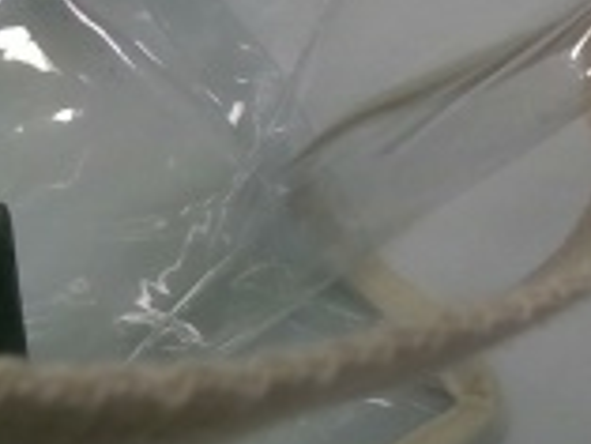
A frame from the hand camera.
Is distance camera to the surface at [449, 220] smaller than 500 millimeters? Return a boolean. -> True
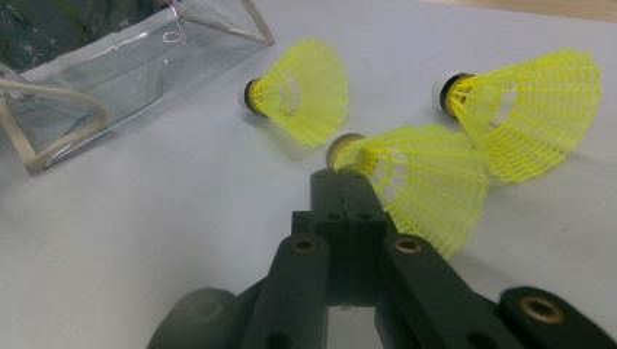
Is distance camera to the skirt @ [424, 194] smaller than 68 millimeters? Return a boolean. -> False
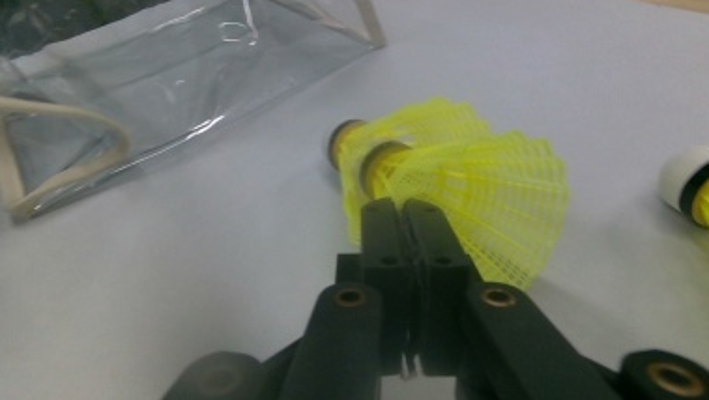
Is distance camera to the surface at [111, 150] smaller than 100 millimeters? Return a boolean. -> False
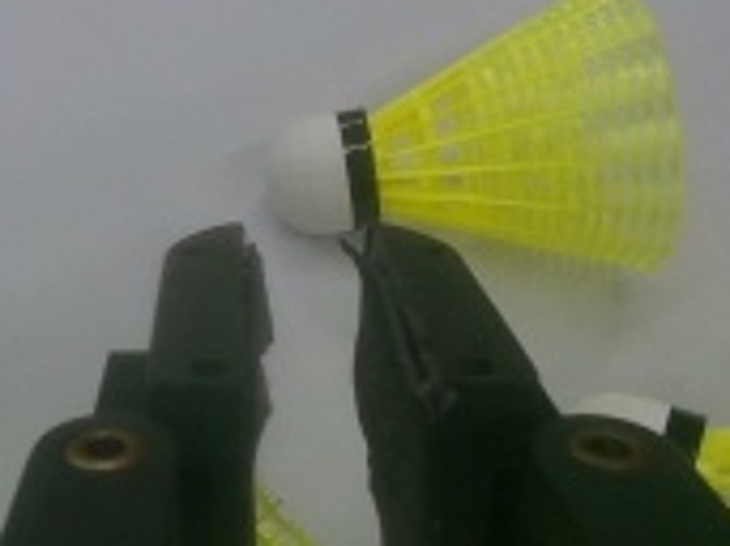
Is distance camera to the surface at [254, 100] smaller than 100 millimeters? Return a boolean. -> False
